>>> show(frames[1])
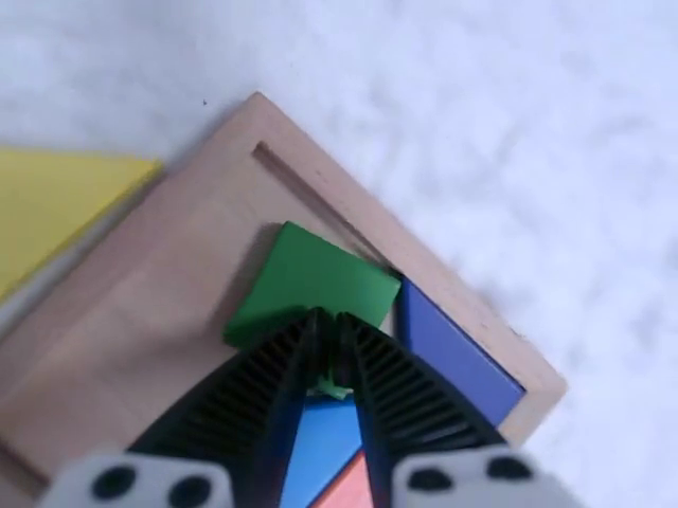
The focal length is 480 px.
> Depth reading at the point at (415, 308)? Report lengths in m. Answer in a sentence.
The depth is 0.13 meters.
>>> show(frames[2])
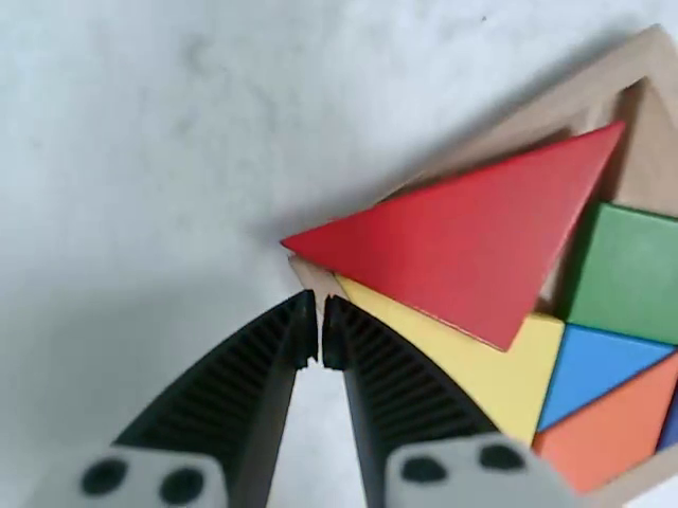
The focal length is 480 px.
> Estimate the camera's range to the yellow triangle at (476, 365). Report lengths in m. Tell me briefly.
Close to 0.15 meters.
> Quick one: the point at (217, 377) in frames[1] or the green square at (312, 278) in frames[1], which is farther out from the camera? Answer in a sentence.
The green square at (312, 278) in frames[1] is the more distant one.
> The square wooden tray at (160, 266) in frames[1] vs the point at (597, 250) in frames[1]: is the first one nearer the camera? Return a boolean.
true
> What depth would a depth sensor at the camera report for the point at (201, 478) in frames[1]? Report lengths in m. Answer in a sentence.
The point at (201, 478) in frames[1] sits about 0.07 meters away.
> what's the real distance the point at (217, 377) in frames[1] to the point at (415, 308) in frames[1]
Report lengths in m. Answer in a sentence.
The distance is about 0.05 meters.
